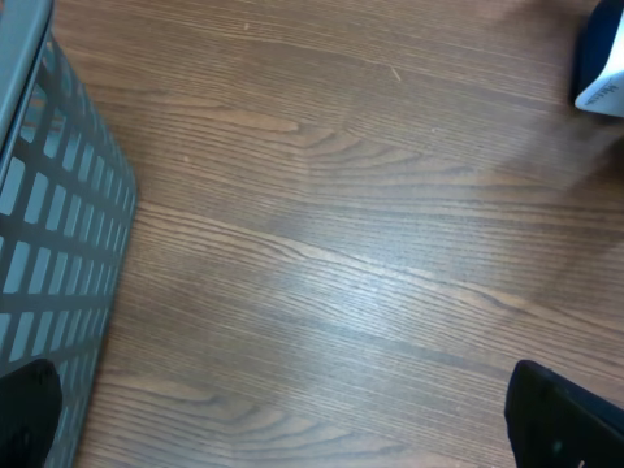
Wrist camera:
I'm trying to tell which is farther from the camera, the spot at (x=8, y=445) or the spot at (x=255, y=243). The spot at (x=255, y=243).
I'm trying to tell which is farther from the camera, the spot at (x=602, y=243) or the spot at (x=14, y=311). The spot at (x=602, y=243).
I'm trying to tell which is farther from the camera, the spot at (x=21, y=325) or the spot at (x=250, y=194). The spot at (x=250, y=194).
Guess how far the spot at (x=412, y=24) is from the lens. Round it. ~48 cm.
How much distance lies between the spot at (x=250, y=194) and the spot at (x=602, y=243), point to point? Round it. ~36 cm.
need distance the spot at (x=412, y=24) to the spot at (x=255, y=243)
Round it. ~30 cm.
